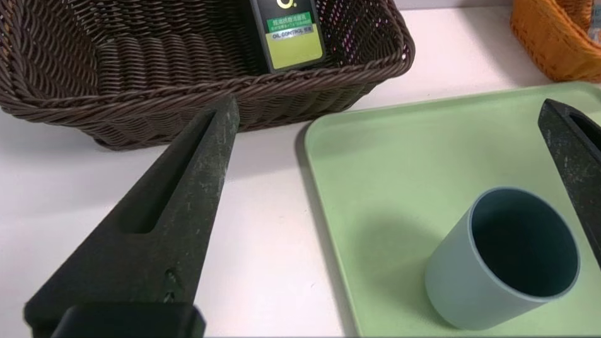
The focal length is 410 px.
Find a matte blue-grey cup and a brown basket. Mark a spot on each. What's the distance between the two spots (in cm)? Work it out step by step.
Matte blue-grey cup: at (503, 266), depth ≈ 30.3 cm
Brown basket: at (122, 48), depth ≈ 39.6 cm
Gap across the image ≈ 38.5 cm
Depth gap = 39.6 - 30.3 = 9.3 cm
Total distance = sqrt(gap across the image^2 + depth gap^2) = sqrt(38.5^2 + 9.3^2) = 39.6 cm
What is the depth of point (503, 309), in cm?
24.4
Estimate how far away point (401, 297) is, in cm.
31.0
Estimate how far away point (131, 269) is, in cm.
6.7
